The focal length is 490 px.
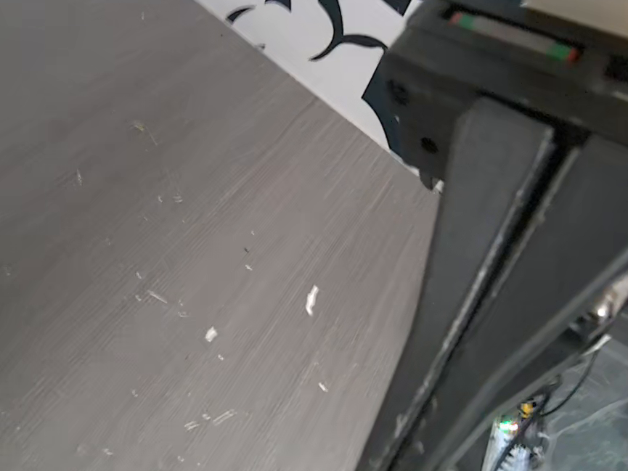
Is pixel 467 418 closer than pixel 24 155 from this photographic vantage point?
Yes

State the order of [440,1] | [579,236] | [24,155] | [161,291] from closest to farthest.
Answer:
[579,236] → [440,1] → [161,291] → [24,155]

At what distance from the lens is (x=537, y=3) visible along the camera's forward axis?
107mm

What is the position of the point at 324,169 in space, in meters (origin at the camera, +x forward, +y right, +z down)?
(0.636, 0.017, -0.077)

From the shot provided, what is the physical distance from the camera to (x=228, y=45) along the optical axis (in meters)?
0.701

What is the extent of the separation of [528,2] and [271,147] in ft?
1.710

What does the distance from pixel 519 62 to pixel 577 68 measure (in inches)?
0.46

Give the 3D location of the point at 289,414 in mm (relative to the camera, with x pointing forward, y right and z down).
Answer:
(433, -20, 152)

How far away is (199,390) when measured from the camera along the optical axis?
1.372 feet

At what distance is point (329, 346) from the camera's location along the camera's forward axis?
1.605 feet

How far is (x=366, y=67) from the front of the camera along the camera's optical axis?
728 millimetres

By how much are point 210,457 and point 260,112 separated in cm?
40.7

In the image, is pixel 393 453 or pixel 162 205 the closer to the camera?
pixel 393 453

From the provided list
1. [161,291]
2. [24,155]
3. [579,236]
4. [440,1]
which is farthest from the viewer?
[24,155]

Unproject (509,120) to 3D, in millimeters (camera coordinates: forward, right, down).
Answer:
(96, 40, -21)

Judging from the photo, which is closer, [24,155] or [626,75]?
[626,75]

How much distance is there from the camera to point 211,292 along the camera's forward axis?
477mm

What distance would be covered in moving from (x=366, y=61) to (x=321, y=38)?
7.4cm

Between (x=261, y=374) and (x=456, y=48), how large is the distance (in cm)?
38.1

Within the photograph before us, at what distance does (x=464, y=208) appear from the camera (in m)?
0.096

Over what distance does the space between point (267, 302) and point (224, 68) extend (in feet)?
1.073

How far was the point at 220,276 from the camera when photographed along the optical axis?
0.490 metres

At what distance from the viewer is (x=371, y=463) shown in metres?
0.092
